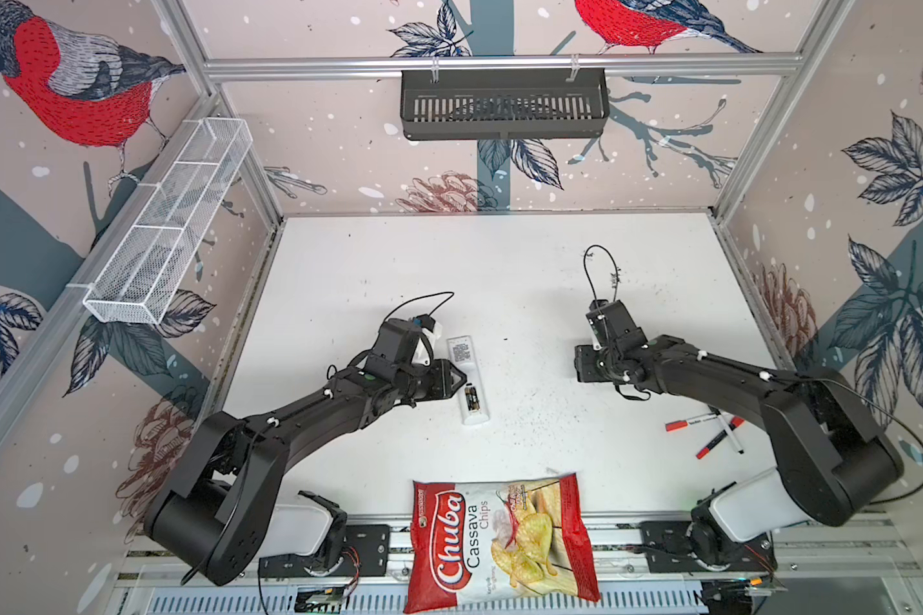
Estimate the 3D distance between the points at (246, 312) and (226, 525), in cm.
78.0
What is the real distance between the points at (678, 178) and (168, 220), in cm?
113.7
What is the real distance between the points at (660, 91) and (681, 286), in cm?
44.3
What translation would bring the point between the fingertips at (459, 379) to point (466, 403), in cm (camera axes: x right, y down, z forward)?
1.2, 4.7, 0.3
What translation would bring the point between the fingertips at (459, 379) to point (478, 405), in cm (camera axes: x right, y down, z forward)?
3.7, 5.0, 0.4
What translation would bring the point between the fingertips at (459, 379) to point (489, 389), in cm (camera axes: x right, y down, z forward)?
5.9, 3.2, 4.3
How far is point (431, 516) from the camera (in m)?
0.75
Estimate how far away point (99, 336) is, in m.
0.72
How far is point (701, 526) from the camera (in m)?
0.66
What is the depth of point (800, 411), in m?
0.46
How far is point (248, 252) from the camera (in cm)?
120.2
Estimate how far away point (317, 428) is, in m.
0.54
